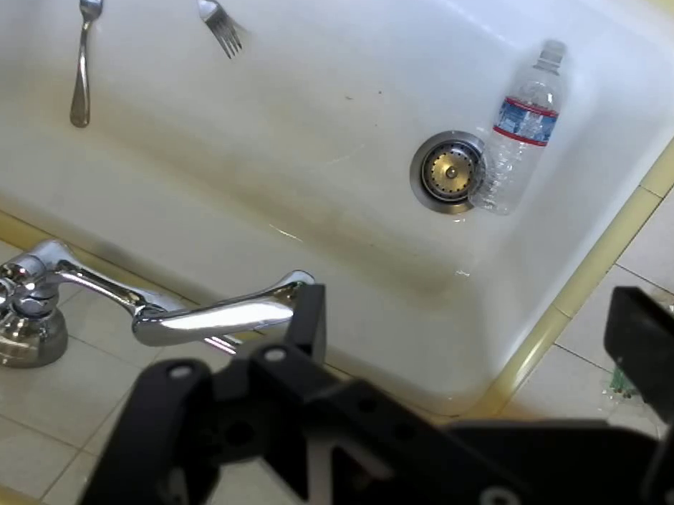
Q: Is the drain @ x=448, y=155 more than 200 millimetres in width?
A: no
